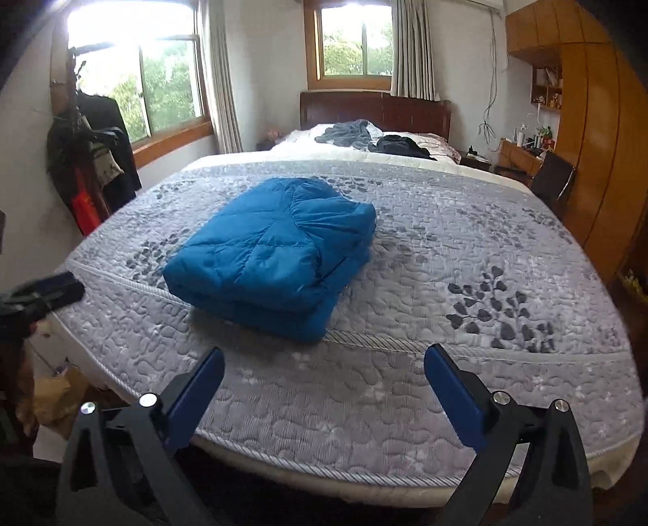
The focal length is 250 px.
From the camera, how far is the bed @ column 466, row 251? (Use 'absent' if it's out of view.)

About 39 cm

Would you say the point at column 488, row 235 sits under 70 cm away from the camera? Answer yes or no.

Yes

Has the point at column 514, row 296 got more than 20 cm of space between it and the camera? Answer yes or no.

Yes

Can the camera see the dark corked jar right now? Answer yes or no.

No

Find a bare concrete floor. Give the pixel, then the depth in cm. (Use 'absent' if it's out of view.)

absent

Compare the depth of the point at column 181, row 383 and the wooden headboard; which is closer to the camera? (Use 'absent' if it's out of view.)

The point at column 181, row 383

